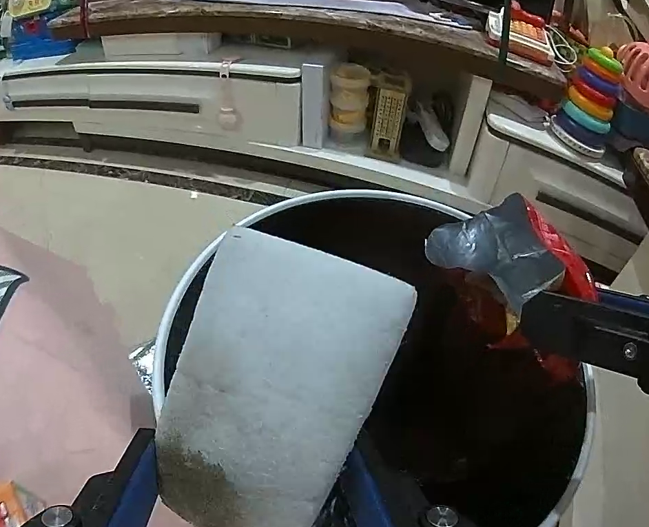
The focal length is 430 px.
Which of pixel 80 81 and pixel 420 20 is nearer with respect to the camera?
pixel 420 20

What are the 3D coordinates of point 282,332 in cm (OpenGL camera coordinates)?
(-0.9, -1.5, -9.3)

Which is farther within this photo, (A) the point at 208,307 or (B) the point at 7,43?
(B) the point at 7,43

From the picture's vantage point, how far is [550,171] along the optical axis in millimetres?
824

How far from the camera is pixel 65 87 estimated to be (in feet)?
3.23

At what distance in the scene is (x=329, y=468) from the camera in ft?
0.29

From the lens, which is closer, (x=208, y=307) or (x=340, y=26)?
(x=208, y=307)

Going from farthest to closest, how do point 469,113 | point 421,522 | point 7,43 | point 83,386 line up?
point 7,43 > point 469,113 > point 83,386 > point 421,522

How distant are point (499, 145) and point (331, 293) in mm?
881

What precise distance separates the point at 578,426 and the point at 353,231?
16.0 cm

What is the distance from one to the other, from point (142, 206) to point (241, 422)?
1.02 metres

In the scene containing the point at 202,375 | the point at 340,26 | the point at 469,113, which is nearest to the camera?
the point at 202,375

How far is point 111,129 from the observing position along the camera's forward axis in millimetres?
1072

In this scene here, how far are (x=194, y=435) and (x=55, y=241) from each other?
1033 millimetres

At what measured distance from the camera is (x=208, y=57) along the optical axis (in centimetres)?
91.7

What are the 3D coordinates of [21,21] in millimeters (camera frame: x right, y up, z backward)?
(-899, 843, -944)

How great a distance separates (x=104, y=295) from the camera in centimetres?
80.7

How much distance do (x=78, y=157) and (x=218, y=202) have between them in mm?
545

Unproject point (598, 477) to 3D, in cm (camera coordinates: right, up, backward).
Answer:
(46.6, -31.2, -52.1)

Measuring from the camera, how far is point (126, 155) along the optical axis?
114.5 cm

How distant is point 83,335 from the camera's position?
203 millimetres

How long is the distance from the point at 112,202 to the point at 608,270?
128.9cm

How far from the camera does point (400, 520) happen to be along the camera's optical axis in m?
0.07
